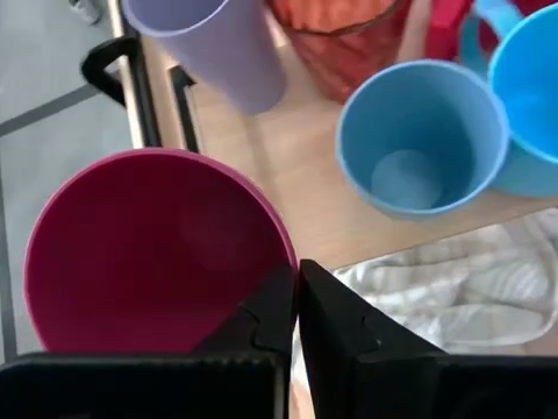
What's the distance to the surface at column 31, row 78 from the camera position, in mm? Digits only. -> 1846
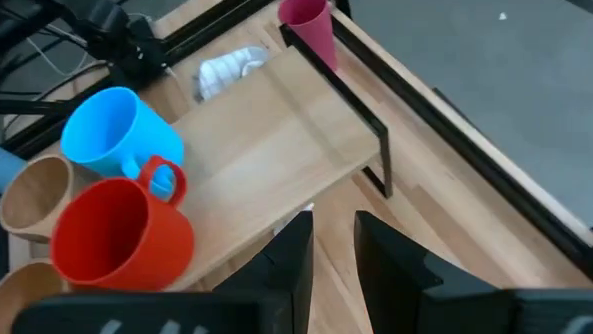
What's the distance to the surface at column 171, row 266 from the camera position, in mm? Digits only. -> 293
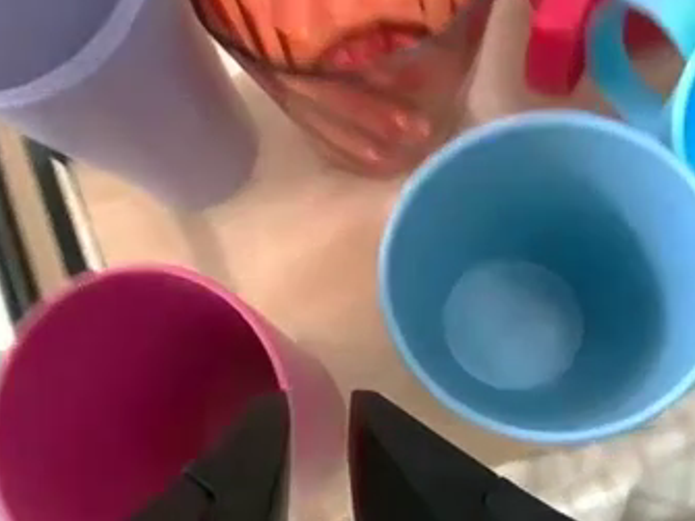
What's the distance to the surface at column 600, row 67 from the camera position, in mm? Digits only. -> 243
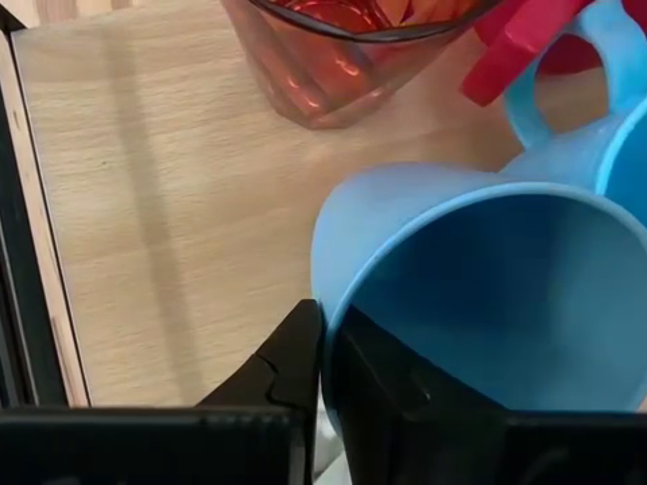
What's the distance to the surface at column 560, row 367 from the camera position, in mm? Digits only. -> 120
